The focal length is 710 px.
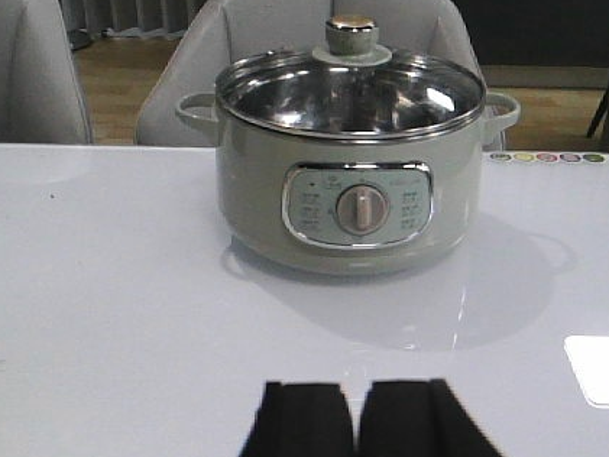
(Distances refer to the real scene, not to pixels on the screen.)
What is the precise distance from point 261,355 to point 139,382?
8.8 centimetres

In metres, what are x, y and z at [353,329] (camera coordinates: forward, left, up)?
(0.561, -0.039, -0.080)

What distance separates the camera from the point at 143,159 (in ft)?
2.728

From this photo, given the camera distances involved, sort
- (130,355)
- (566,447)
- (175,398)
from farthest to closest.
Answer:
(130,355), (175,398), (566,447)

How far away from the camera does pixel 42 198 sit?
75.2 cm

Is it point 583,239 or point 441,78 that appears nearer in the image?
point 441,78

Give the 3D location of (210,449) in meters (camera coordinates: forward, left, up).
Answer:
(0.454, 0.059, -0.140)

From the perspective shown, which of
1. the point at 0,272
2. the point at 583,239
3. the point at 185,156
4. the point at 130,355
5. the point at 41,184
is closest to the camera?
the point at 130,355

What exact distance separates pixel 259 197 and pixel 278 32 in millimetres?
459

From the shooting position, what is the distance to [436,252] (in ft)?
1.983

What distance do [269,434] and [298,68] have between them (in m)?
0.558

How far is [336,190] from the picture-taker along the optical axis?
0.546m

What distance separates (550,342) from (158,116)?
57.5 cm

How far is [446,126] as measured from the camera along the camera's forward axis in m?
0.555

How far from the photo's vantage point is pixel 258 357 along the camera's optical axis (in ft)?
1.745

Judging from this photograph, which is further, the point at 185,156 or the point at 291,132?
the point at 185,156

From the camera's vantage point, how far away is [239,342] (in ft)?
1.796

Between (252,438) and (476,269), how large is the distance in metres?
0.558

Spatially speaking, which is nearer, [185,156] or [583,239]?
[583,239]

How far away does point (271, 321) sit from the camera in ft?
1.866

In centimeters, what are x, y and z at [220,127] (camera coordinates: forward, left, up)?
(60.5, 7.0, 8.4)

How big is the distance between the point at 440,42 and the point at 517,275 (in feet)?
1.384

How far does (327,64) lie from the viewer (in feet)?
1.988
